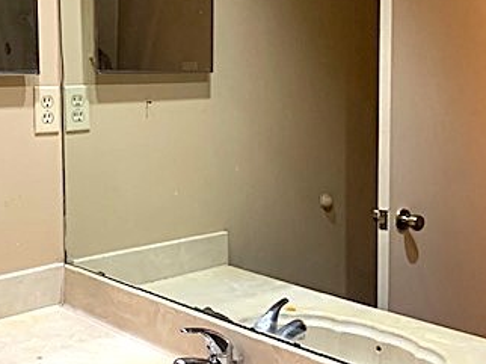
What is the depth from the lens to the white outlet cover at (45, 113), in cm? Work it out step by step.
Opposite edges: (48, 85), (47, 135)
Real span across the view ≈ 13.0 cm
Apparent span = sqrt((48 - 47)^2 + (135 - 85)^2) = 50 px
Focal length ≈ 750 px
Distance = focal length * real span / apparent span = 750 * 13.0 / 50 = 195.0 cm
